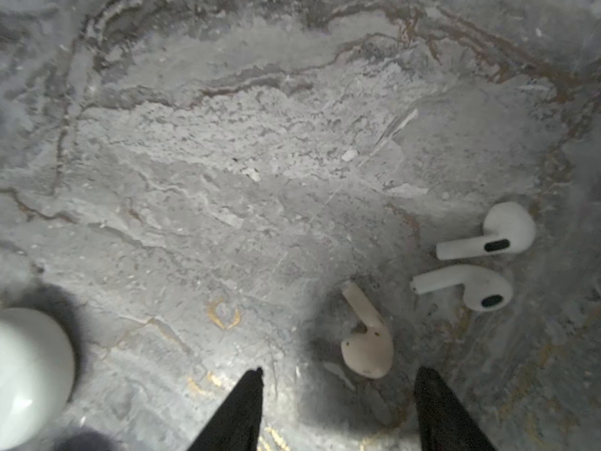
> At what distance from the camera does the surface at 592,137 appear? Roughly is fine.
approx. 0.10 m
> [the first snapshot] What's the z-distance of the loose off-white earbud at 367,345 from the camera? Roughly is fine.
approx. 0.10 m
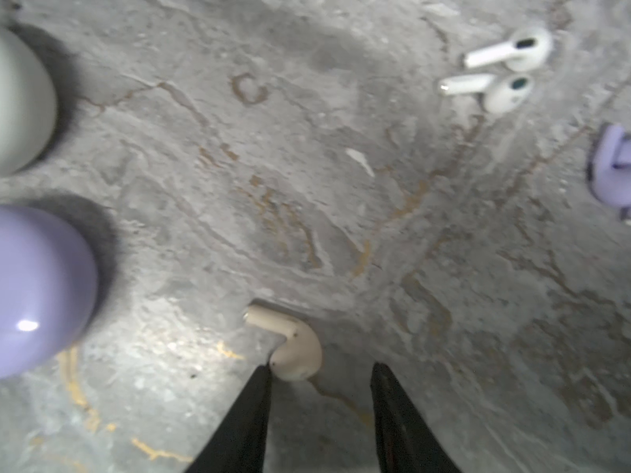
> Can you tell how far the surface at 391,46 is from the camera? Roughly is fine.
approx. 0.11 m
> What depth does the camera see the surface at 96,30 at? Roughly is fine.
approx. 0.10 m
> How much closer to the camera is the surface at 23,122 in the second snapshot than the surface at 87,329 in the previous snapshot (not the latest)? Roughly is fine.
0.06 m
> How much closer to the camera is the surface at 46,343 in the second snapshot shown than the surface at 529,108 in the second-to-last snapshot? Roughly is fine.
0.02 m
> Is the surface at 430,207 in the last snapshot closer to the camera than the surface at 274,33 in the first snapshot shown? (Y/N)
Y
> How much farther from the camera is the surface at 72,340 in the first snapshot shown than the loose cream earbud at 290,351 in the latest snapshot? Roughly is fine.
0.05 m
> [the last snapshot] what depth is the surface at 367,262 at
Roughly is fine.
approx. 0.10 m
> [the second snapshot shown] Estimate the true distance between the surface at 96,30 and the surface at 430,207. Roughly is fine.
approx. 0.14 m
